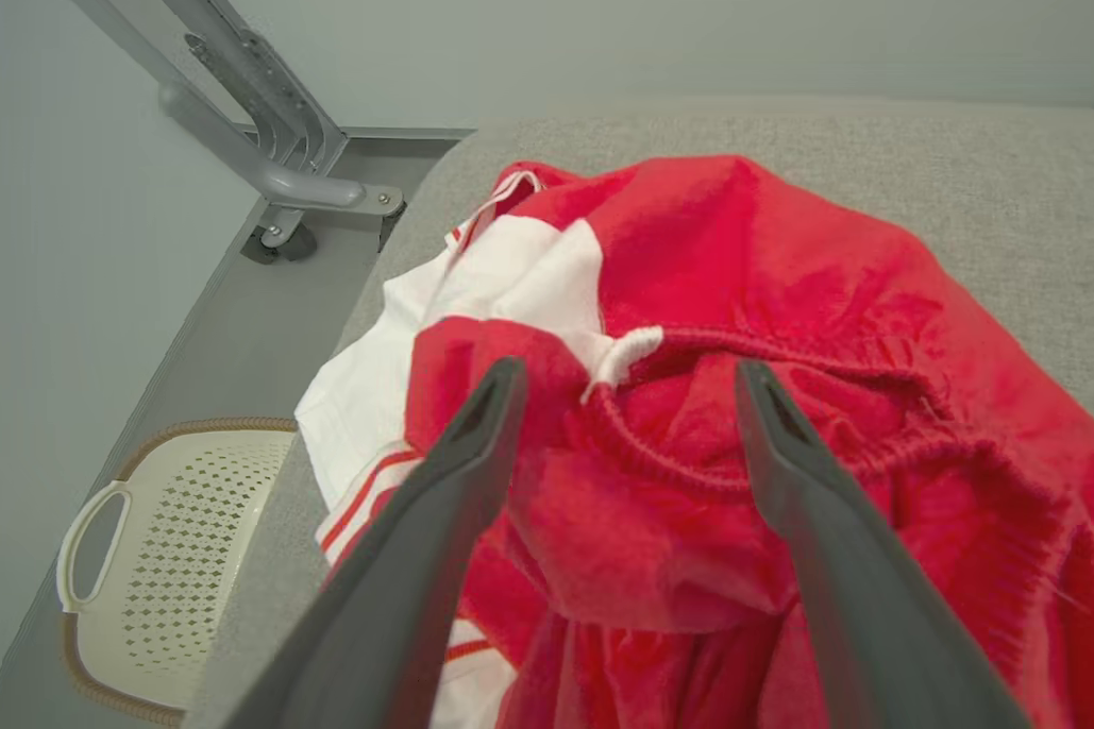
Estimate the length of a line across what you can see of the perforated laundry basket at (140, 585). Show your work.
True size ≈ 24.8 cm
Endpoints: (96, 700), (204, 421)
Size in pixels = √((204 - 96)² + (700 - 421)²) = 299 px
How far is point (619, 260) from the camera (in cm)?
13.3
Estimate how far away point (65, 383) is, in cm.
54.1
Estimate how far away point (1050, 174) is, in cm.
21.2
